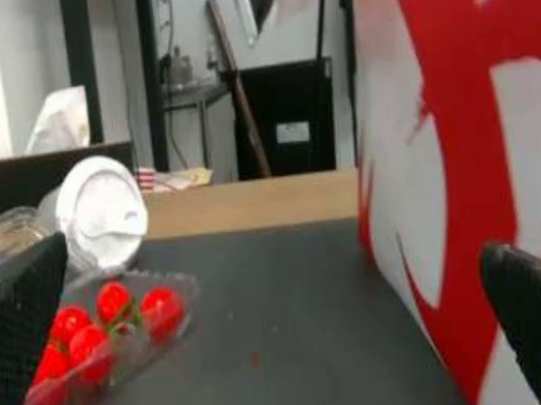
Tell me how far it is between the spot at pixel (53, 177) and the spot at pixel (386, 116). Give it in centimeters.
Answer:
55.5 centimeters
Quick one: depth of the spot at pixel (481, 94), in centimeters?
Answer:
22.2 centimeters
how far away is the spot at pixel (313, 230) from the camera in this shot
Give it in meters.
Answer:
0.561 meters
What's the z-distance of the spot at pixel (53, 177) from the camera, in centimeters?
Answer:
71.8 centimeters
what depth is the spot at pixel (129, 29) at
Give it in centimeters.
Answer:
133.5 centimeters
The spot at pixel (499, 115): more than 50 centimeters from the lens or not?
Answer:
No
